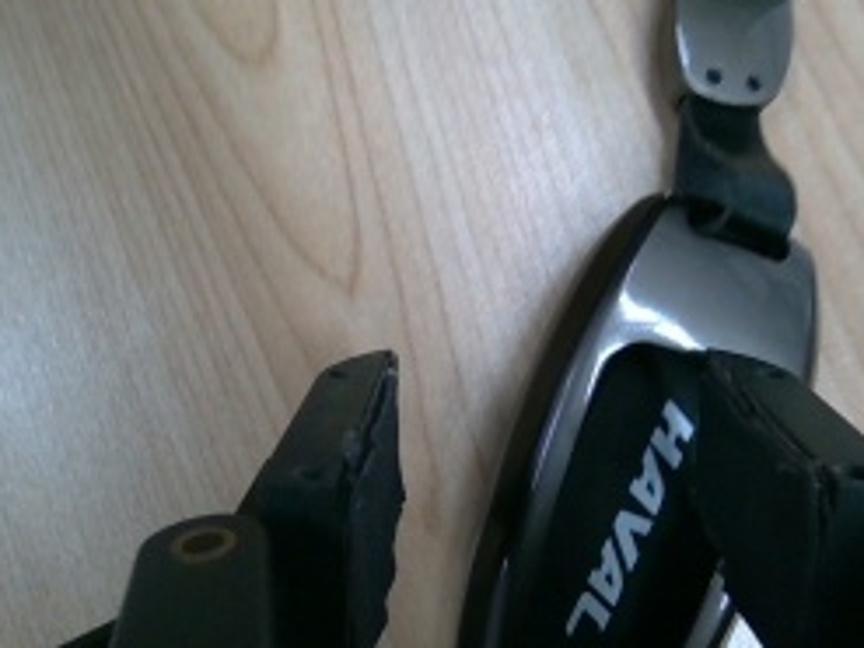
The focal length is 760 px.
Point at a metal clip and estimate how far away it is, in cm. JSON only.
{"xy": [729, 15], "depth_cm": 12.1}
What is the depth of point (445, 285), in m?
0.124
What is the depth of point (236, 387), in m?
0.120
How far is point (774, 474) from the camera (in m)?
0.074
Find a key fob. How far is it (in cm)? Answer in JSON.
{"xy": [596, 618], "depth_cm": 11.3}
